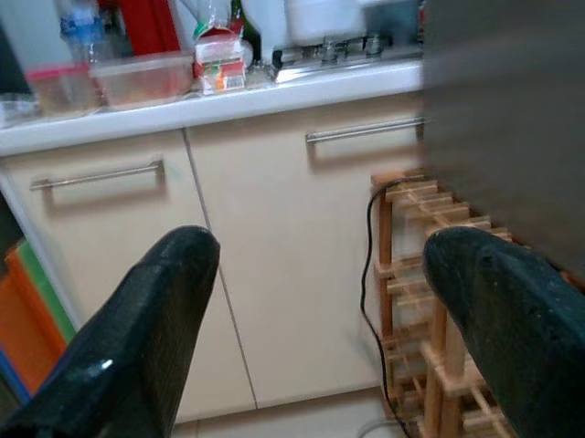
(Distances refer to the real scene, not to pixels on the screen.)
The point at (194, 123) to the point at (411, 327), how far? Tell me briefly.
About 0.539 m, straight-line.
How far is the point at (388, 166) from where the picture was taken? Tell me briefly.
It's about 0.626 m away.
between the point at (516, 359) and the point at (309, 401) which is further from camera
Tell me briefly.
The point at (309, 401) sits farther back.
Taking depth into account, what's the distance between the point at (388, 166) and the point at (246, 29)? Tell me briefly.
Roughly 0.540 m.
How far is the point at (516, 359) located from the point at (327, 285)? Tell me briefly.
About 0.664 m apart.
